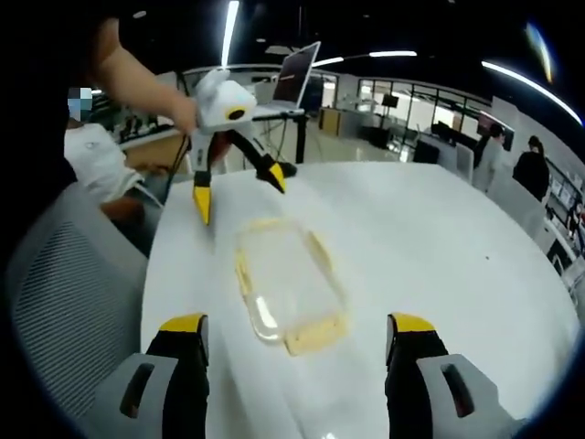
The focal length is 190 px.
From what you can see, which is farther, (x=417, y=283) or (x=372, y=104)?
(x=372, y=104)

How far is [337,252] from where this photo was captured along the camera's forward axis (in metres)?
0.269

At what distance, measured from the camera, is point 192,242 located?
267mm

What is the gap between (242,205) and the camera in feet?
1.169

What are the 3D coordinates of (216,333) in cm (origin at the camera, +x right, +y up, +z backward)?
(-8.2, -11.0, -16.5)

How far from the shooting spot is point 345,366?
146 mm

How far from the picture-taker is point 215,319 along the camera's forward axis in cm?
17.8

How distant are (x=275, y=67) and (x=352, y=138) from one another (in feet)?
9.384

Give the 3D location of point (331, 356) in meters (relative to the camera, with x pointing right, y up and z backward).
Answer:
(0.034, -0.126, -0.155)

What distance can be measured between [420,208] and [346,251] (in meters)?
0.272

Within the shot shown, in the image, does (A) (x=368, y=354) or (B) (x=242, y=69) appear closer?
(A) (x=368, y=354)

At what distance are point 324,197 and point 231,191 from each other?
0.198 meters

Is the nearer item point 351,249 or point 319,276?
point 319,276

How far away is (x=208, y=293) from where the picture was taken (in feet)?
0.666

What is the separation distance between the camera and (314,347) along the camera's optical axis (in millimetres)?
162

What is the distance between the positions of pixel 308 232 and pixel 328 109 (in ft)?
16.098

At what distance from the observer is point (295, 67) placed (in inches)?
19.94

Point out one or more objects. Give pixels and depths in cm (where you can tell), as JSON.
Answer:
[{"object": "container", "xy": [288, 274], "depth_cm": 23.5}, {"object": "office", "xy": [530, 169]}, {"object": "stand", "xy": [301, 137], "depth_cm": 74.5}]
